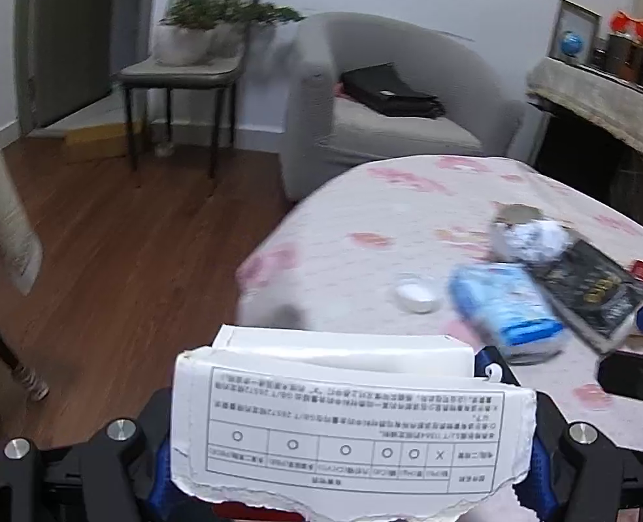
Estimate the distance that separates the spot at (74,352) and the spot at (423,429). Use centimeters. approx. 90.8 centimeters
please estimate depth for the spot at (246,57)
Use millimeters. approx. 1538 millimeters
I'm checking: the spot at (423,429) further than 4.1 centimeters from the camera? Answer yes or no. yes
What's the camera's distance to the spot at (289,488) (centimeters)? approx. 7.1 centimeters
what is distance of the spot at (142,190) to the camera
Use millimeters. approx. 1365 millimeters
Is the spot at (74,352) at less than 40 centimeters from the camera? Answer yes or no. no
